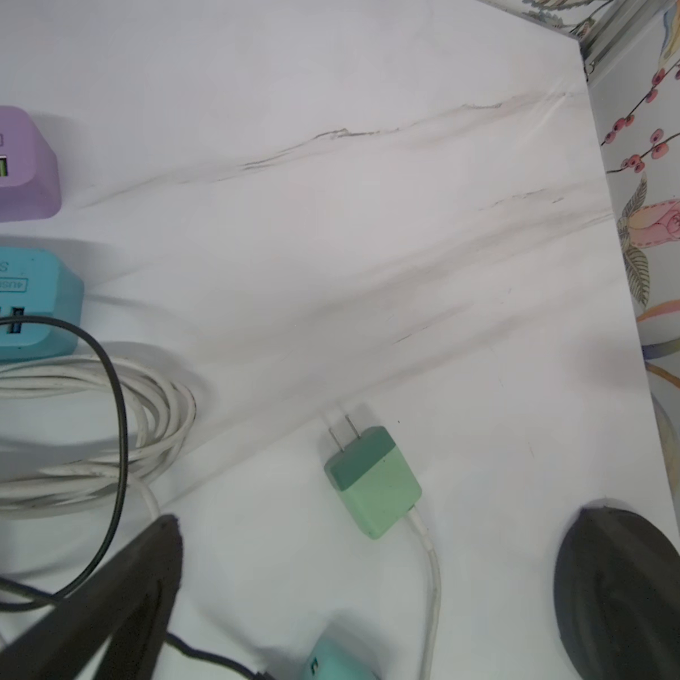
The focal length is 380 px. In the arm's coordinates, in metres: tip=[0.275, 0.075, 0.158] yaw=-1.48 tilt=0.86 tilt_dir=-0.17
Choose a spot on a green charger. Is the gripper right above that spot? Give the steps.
Green charger: at (372, 484)
Where the gripper would land: (298, 506)
Error right in the image ≈ 0.037 m
Error up in the image ≈ 0.013 m
Image right, in the arm's axes = (cos(yaw), sin(yaw)) = (cos(-1.48), sin(-1.48)) = (0.091, -0.996)
Image up, in the arm's axes = (-sin(yaw), cos(yaw)) = (0.996, 0.091)
Move = error right × image right + error up × image up = 0.037 × (0.091, -0.996) + 0.013 × (0.996, 0.091) = (0.016, -0.036) m
Target = tip + move = (0.275, 0.075) + (0.016, -0.036) = (0.291, 0.039) m
Length of the move = √(0.016² + (-0.036)²) = 0.039 m
Lined up (within 0.02 m)? 0.039 ≥ 0.02, so no
